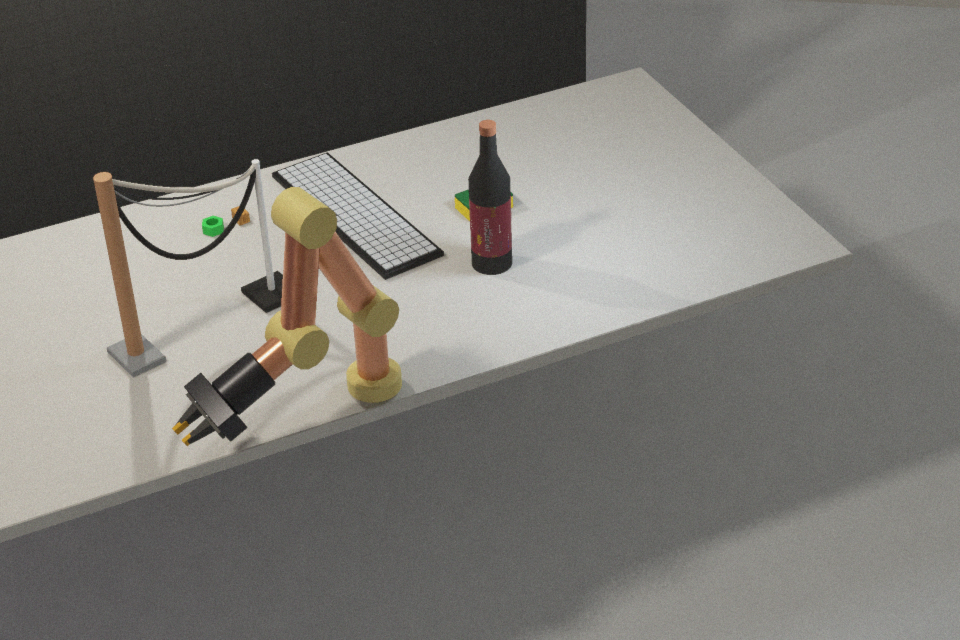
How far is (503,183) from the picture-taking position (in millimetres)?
3137

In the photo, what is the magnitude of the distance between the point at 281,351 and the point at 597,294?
2.261 ft

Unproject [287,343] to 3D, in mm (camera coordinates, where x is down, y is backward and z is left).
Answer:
(37, -2742, 300)

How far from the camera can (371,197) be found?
135.11 inches

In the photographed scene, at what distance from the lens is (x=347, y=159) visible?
140.82 inches

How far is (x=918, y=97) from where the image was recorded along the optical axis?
194.19 inches

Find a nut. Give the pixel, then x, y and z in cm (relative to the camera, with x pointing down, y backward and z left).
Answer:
(212, 226), at (-17.9, -336.2, 51.2)

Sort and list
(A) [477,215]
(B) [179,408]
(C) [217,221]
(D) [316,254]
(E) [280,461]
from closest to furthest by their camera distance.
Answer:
(D) [316,254] → (B) [179,408] → (A) [477,215] → (C) [217,221] → (E) [280,461]

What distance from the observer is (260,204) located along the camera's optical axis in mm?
3088

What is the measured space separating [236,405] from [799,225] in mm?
1199

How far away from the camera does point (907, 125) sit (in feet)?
15.801

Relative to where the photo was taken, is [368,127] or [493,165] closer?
[493,165]

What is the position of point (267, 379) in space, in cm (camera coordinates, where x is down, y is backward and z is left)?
(9.3, -274.3, 33.2)

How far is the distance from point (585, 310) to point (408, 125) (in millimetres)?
1012

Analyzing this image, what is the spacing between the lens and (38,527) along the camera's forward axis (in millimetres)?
2780

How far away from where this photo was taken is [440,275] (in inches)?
127.87

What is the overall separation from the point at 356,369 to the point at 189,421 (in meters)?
0.340

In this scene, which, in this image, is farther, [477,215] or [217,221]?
[217,221]
